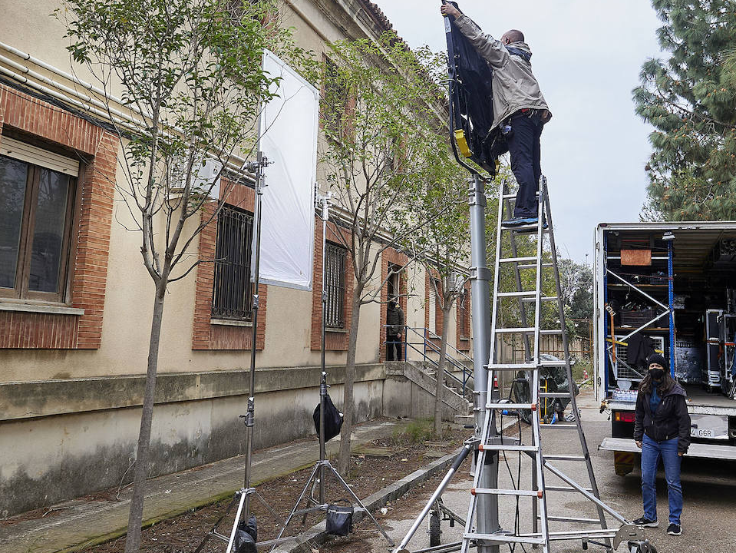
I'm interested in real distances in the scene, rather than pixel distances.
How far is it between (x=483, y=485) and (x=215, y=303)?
20.2 feet

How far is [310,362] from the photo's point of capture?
13430mm

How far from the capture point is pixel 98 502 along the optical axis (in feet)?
23.8

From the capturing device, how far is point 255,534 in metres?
5.16

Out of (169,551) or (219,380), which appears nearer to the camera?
(169,551)

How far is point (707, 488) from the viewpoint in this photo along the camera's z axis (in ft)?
29.8

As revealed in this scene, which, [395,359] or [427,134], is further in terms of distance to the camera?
[395,359]

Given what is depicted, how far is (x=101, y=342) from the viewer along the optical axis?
7978 mm

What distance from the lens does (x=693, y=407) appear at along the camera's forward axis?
8382 mm

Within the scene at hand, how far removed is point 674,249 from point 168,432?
792 cm

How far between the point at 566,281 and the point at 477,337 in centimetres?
4023

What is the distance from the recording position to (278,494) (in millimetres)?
7938

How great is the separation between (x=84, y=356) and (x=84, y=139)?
2482mm

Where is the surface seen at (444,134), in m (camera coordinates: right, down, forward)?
(1.34, -2.47, 11.65)

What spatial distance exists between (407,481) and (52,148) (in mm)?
5919

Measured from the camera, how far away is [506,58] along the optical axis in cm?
548

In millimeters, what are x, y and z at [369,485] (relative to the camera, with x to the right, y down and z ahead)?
(21, 2627, 8679)

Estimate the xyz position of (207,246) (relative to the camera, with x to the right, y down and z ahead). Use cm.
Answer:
(-235, -45, 991)

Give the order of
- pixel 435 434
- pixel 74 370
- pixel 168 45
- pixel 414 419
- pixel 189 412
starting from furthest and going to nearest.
pixel 414 419, pixel 435 434, pixel 189 412, pixel 74 370, pixel 168 45

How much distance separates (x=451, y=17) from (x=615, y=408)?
5637mm

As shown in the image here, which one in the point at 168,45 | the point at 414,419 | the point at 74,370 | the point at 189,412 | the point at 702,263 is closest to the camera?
the point at 168,45

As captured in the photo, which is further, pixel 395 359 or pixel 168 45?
pixel 395 359

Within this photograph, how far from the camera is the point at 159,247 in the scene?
8833 mm
